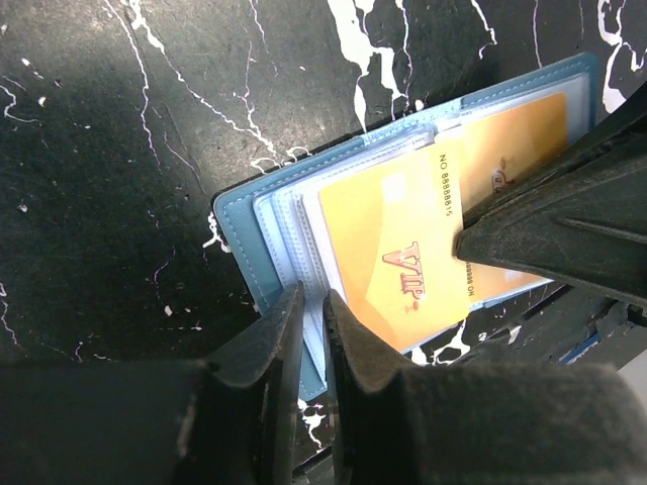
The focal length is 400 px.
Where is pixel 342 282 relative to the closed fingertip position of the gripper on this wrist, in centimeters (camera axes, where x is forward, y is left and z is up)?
(0.2, -1.2, 0.5)

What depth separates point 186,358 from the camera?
14.6 cm

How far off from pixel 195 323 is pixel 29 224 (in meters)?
0.06

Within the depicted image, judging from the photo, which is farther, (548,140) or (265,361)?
(548,140)

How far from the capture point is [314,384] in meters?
0.18

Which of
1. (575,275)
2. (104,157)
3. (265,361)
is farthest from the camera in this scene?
(575,275)

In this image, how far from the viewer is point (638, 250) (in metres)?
0.14

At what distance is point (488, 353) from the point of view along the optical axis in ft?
0.79

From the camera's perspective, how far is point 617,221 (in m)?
0.13

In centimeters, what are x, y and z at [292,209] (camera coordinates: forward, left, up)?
(13.5, 0.8, 1.2)

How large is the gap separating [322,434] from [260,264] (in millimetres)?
106

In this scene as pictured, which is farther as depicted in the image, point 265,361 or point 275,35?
point 275,35

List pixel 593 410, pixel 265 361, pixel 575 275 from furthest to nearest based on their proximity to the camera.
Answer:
pixel 575 275
pixel 265 361
pixel 593 410

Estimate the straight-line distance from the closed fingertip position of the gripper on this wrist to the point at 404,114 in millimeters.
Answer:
78

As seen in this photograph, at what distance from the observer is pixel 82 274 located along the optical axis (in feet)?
0.39

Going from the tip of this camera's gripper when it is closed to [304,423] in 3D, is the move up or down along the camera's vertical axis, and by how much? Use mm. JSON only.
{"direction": "down", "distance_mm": 66}

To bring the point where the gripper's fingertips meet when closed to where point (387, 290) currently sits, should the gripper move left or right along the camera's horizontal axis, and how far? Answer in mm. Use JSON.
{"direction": "right", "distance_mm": 30}

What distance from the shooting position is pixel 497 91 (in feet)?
0.50

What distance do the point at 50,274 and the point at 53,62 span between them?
59mm

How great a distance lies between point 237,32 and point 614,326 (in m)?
0.34

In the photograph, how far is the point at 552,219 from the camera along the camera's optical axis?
0.14m

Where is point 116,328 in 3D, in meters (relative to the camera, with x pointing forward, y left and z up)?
(0.131, 0.066, -0.028)

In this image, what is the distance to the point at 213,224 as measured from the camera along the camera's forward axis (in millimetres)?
133

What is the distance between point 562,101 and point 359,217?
0.10m

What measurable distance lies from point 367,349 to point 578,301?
24.7 centimetres

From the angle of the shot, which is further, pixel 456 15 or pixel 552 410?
pixel 456 15

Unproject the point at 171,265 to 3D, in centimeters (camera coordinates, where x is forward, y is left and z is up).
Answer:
(13.1, 4.8, -0.7)
